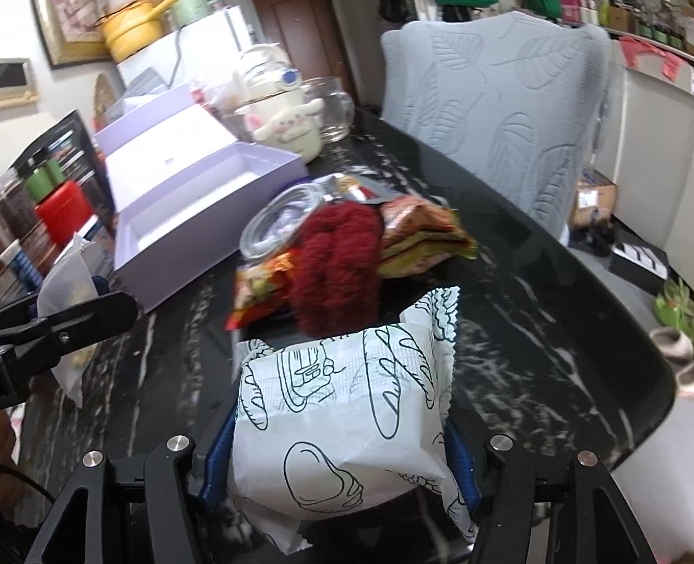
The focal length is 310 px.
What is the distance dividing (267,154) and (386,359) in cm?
37.1

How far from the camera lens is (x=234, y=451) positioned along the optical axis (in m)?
0.075

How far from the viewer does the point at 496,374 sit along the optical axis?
0.155 m

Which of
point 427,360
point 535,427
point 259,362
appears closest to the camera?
point 427,360

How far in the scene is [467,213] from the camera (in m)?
0.270

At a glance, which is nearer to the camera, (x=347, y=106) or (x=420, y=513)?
(x=420, y=513)

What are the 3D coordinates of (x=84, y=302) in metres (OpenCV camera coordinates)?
(-0.110, 0.007, 0.098)

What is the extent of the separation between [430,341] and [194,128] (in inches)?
22.55

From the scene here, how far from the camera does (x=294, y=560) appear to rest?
10.4 centimetres

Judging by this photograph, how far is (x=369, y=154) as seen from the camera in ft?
1.370

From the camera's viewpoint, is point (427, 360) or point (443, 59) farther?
point (443, 59)

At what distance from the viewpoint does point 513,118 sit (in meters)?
0.335

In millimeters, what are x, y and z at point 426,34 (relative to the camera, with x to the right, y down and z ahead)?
(150, -464, 439)

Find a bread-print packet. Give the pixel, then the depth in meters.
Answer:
(347, 417), 0.069 meters

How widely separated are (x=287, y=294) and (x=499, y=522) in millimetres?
188

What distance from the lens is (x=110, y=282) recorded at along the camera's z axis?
35.0cm

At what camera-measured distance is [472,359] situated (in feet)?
0.546

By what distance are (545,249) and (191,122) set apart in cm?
59.4
